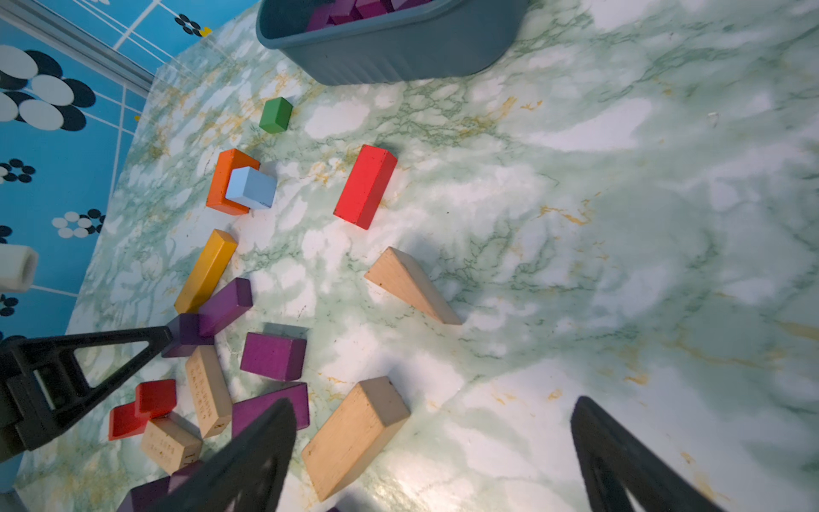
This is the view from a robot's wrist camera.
> in gripper frame, up/down to the tan block seen at [371, 414]?
6 cm down
> how far forward along the gripper's pointing direction is the tan block seen at [371, 414] relative to the finger tips
about 4 cm
> Along the direction of approach, how far does the purple bar seen at [226, 306] lie ahead of the tips?
about 15 cm
> What's the camera depth reading for the purple brick seen at [271, 356]?
about 22 cm
> Where does the purple bar seen at [226, 306] sit laterally compared with the fingertips?
19 cm to the left
> In which direction and by how much should the end effector translate sideways to align with the purple brick seen at [271, 356]?
12 cm to the left
